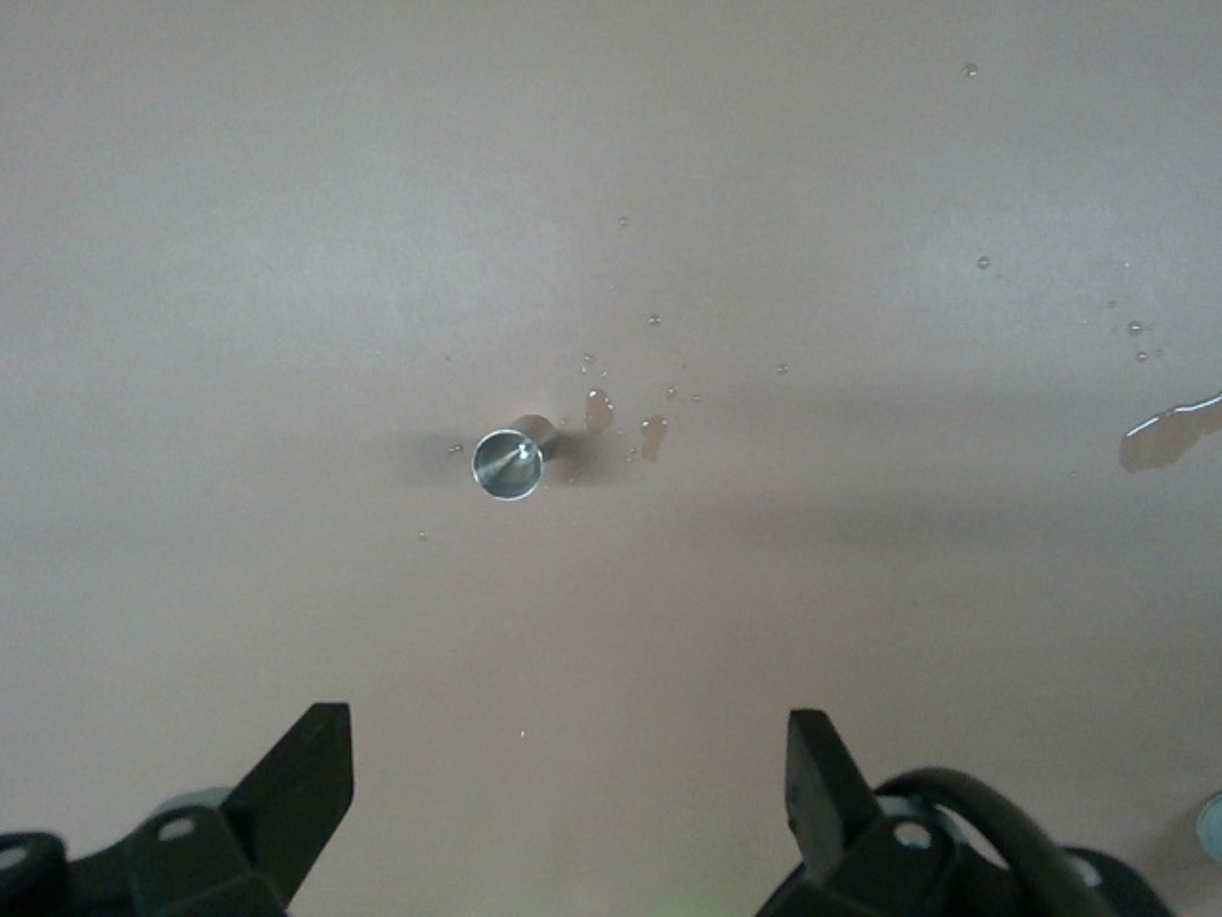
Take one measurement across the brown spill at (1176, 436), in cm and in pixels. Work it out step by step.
Real size ≈ 4.1 cm
Edges: (1160, 412), (1187, 452)
Size in the image = √((1187 − 1160)² + (452 − 412)²) = 48 px
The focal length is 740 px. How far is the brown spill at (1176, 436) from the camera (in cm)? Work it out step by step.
Depth = focal length × real size ÷ size in the image = 740 × 4.1 ÷ 48 = 63.2 cm
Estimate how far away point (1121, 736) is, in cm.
64.9
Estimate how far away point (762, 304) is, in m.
0.588
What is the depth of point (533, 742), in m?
0.665
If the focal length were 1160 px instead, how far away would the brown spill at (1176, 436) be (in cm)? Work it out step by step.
Depth = focal length × real size ÷ size in the image = 1160 × 4.1 ÷ 48 = 99.1 cm
